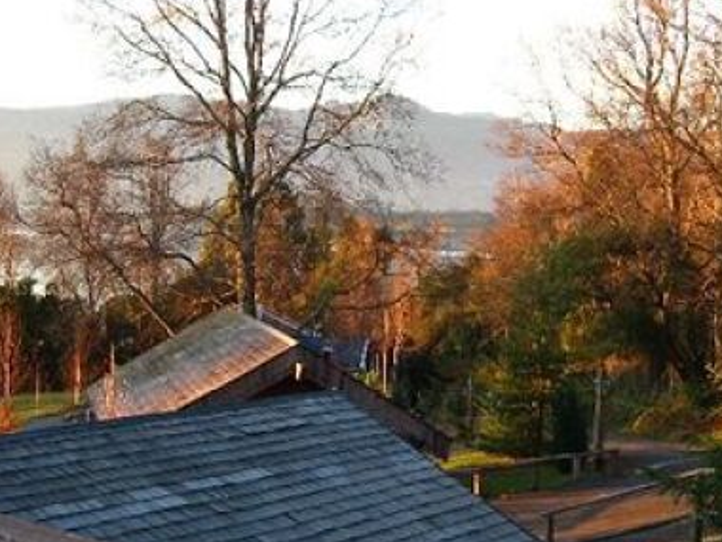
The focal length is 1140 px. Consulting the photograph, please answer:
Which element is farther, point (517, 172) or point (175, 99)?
point (517, 172)

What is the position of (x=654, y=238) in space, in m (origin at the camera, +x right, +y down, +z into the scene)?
(8.13, -0.89, 31.21)

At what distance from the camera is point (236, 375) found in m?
18.3

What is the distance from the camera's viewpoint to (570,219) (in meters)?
34.7

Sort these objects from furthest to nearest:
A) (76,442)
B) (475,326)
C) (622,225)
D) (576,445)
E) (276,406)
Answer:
(475,326) > (622,225) > (576,445) > (276,406) > (76,442)

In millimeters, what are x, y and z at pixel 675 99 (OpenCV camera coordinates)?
(7988, -4342, 28518)

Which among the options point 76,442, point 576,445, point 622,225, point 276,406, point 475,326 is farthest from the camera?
point 475,326

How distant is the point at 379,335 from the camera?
43.5 m

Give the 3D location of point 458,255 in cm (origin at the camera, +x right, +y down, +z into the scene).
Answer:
(406, -63, 4709)

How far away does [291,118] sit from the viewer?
27597 mm

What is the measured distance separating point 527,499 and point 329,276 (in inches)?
782

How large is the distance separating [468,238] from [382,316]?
20.7ft

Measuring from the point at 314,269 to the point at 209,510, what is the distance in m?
34.1

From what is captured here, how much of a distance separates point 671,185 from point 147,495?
73.6 feet

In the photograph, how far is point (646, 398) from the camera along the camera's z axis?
3164 cm

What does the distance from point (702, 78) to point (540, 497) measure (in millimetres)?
11947

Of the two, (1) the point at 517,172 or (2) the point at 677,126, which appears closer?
(2) the point at 677,126

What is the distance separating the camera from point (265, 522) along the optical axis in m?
10.2

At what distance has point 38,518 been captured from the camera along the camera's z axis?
9.57 meters

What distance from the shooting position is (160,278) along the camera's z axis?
138ft

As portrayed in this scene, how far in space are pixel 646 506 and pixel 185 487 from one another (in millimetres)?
11582

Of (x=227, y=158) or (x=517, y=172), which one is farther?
(x=517, y=172)

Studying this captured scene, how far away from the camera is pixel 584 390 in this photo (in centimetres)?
2963
